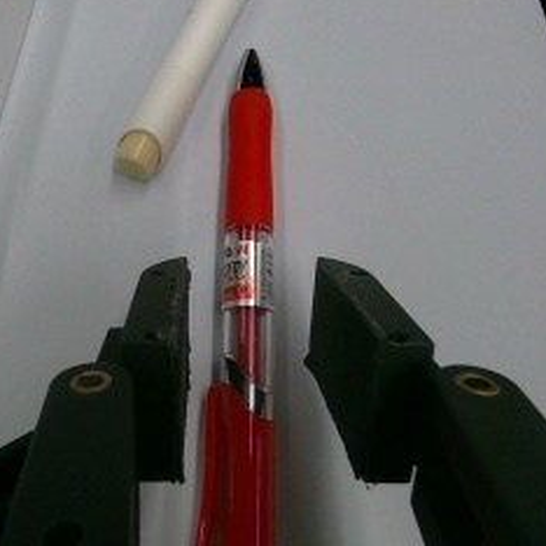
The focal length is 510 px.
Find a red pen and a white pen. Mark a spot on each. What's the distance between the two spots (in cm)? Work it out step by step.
Red pen: at (239, 444), depth ≈ 10.2 cm
White pen: at (157, 120), depth ≈ 12.5 cm
Gap in the image plane ≈ 7.4 cm
Depth gap = 12.5 - 10.2 = 2.3 cm
Total distance = √(gap in the image plane² + depth gap²) = √(7.4² + 2.3²) = 7.7 cm
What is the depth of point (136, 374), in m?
0.071
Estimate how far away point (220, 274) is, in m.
0.124
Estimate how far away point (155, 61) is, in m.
0.145
